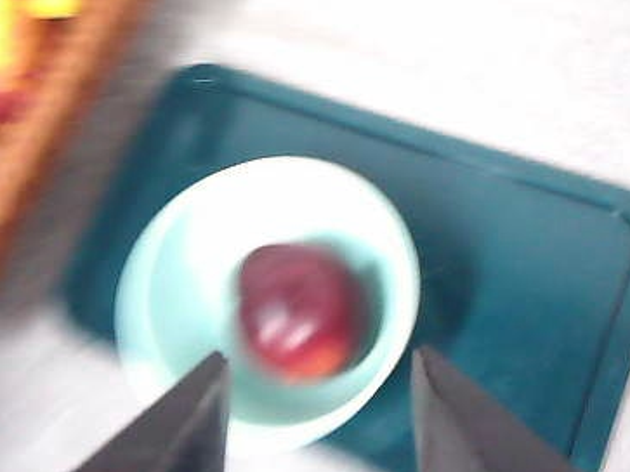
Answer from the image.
If the bowl located at (177, 290) were pushed a little toward the right edge of the frame, would it get farther from the centre?
Answer:
no
Is the tray located at (540, 255) closest to the left or right edge of the photo?
Answer:
right
Which edge of the photo, right or left, is the bowl located at (177, 290) nearer to?
Answer:
left
